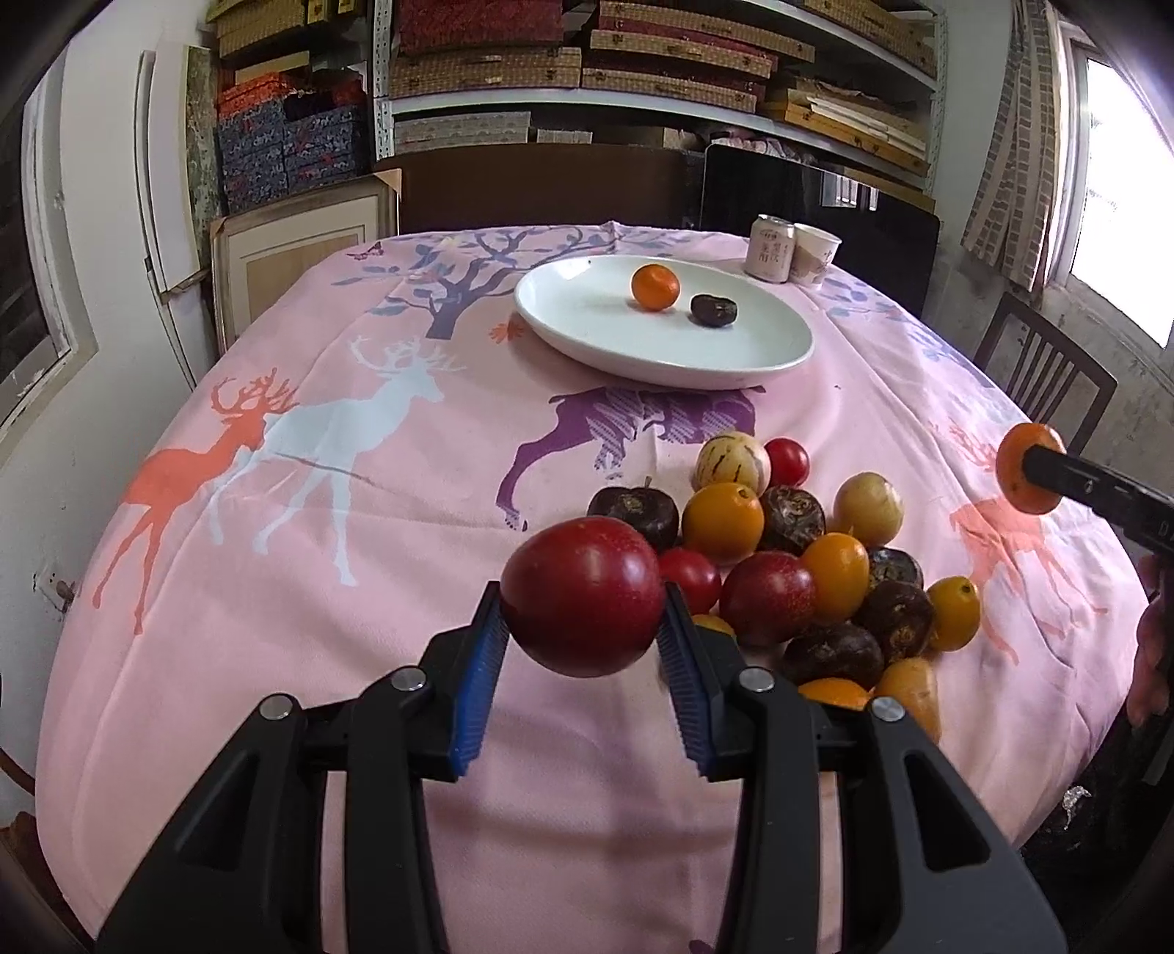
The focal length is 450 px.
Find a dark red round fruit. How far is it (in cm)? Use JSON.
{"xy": [584, 595], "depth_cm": 9.6}
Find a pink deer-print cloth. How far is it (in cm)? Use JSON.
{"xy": [330, 514], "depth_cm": 20.6}
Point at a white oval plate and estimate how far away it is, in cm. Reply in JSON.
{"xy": [588, 322], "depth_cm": 36.9}
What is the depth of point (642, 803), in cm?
12.1
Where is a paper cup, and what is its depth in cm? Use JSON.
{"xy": [815, 252], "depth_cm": 50.3}
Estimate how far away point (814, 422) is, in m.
0.294
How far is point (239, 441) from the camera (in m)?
0.241
